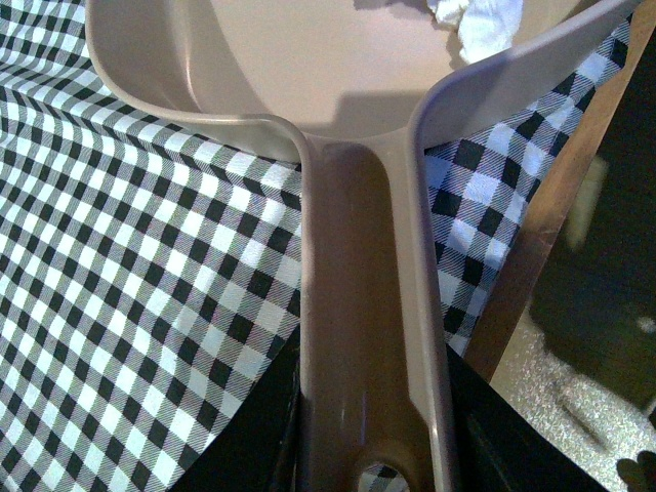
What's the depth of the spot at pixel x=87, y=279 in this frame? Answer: Approx. 21.6 centimetres.
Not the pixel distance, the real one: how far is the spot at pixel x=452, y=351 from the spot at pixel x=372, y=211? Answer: Approx. 3.8 centimetres.
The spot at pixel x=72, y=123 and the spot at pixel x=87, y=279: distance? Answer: Approx. 9.4 centimetres.
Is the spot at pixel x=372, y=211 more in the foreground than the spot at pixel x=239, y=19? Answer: Yes.
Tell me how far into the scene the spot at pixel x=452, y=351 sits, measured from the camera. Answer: Approx. 8.7 centimetres.
